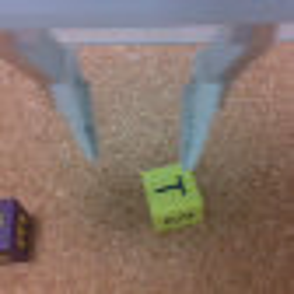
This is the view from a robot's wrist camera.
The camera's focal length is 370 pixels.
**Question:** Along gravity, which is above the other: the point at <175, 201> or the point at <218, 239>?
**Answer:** the point at <175, 201>

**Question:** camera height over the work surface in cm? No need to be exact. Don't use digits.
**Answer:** twenty-seven centimetres

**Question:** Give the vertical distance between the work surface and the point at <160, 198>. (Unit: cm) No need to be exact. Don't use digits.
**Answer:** three centimetres

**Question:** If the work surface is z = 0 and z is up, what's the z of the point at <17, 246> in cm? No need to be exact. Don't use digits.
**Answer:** two centimetres

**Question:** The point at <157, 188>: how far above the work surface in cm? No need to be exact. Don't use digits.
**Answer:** three centimetres

